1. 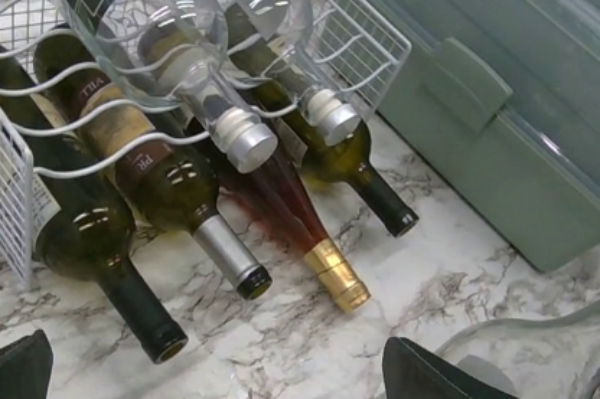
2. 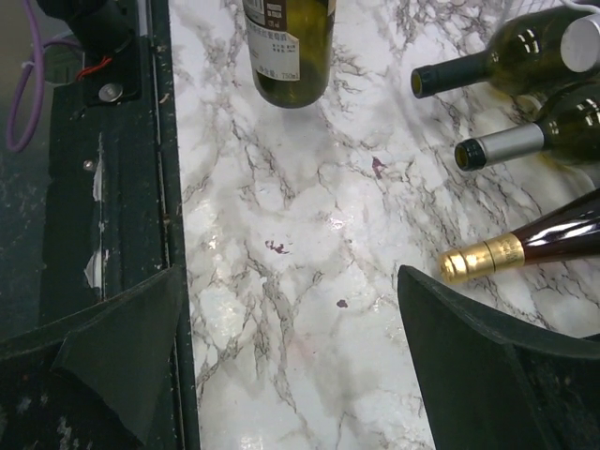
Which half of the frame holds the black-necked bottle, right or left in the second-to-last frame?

Left

